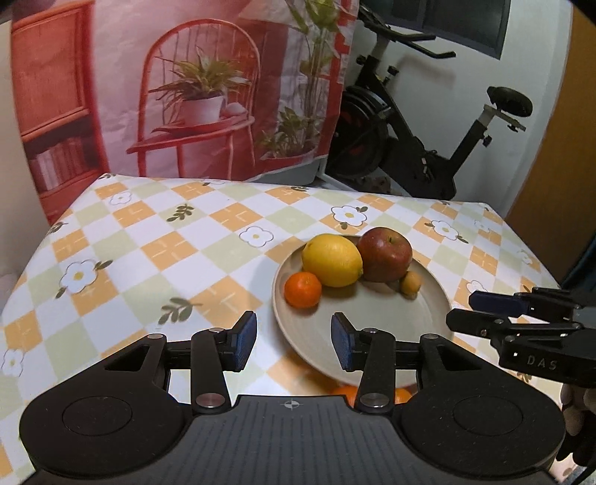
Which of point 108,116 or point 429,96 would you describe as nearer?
point 108,116

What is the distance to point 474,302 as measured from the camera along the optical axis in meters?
0.211

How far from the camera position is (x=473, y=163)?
3.879 ft

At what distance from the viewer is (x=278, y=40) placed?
0.747 m

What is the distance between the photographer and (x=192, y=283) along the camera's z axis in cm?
28.9

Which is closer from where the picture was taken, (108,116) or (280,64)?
(108,116)

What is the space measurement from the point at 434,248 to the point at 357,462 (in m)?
0.412

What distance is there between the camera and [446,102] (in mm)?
1117

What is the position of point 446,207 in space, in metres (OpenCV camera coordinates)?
(0.319, -0.092, 0.512)

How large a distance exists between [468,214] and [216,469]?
622 millimetres

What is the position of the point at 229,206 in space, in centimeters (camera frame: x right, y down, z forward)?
(-9.4, -6.8, 40.7)

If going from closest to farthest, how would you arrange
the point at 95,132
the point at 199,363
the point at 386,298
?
the point at 199,363
the point at 386,298
the point at 95,132

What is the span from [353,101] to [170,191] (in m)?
1.110

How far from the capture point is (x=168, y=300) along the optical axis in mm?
268

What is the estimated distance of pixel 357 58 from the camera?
1.083 m

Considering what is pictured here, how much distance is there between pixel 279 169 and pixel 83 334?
104.5cm

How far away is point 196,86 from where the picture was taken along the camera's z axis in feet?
2.178

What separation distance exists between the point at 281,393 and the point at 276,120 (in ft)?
3.225

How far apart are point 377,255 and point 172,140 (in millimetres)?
696

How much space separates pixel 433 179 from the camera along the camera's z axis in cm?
112.1

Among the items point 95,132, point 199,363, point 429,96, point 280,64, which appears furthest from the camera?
point 429,96

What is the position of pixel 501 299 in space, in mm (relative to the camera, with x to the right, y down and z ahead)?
(182, 41, 191)

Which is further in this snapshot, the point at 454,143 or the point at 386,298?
the point at 454,143
